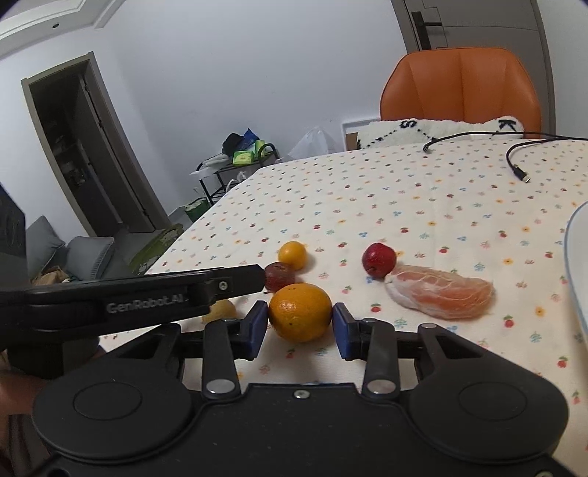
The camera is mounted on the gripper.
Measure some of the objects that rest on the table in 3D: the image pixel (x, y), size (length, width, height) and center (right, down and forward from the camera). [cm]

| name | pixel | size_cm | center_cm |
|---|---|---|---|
| peeled pomelo segment | [436, 293] | [7.0, 2.7, 2.2] | [8.6, 3.5, 14.7] |

